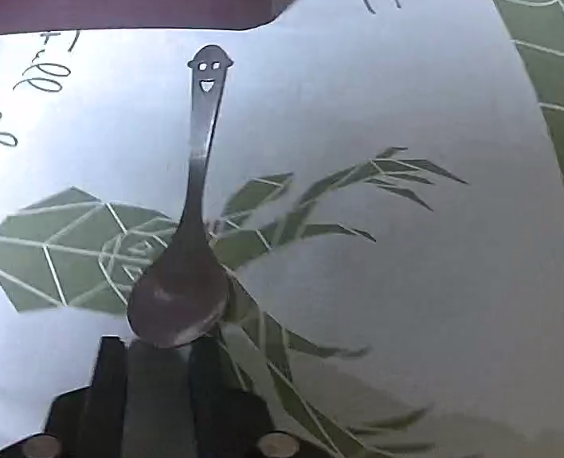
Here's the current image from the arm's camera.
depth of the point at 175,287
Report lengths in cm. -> 14.2 centimetres
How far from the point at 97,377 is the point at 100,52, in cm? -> 16.8 centimetres
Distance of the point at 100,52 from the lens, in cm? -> 20.7 centimetres
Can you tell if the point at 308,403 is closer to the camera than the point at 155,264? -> Yes
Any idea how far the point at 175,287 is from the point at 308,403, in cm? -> 5.2 centimetres
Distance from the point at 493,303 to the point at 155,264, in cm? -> 10.7 centimetres
